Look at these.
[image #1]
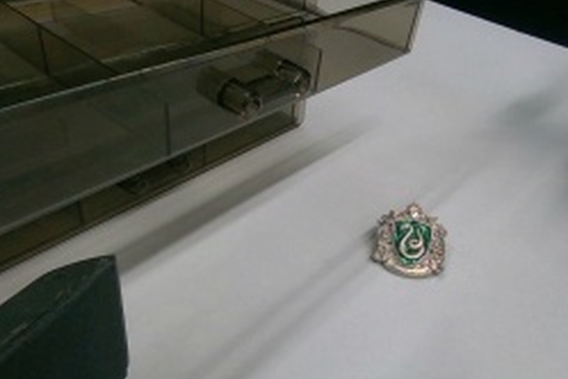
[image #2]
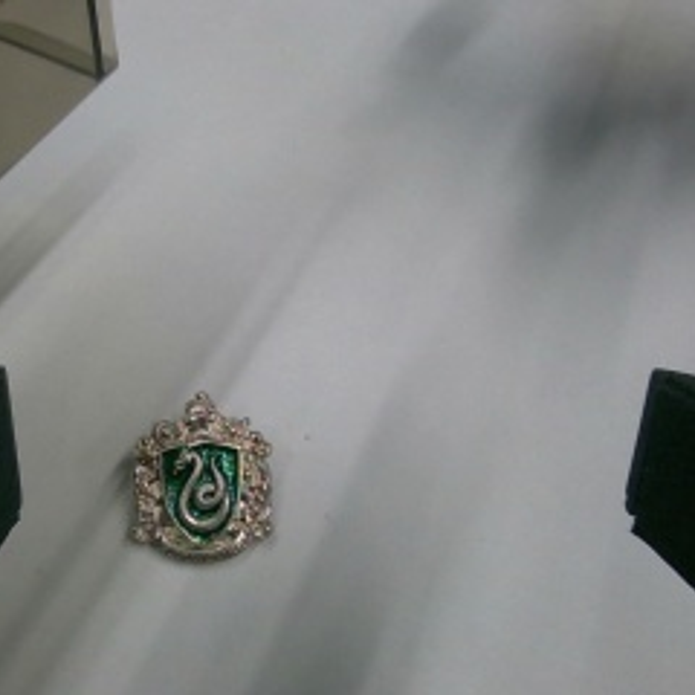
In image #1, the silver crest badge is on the right.
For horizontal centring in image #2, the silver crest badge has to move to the right.
